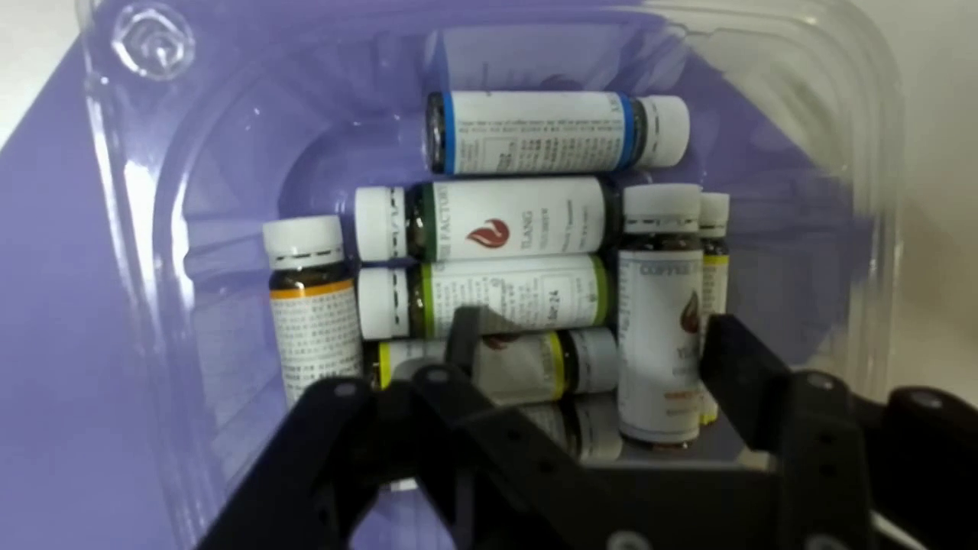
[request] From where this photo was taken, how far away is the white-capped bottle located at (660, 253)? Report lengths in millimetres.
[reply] 165 mm
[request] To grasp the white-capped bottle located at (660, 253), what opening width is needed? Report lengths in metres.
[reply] 0.024 m
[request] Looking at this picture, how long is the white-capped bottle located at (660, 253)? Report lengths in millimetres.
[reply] 79 mm
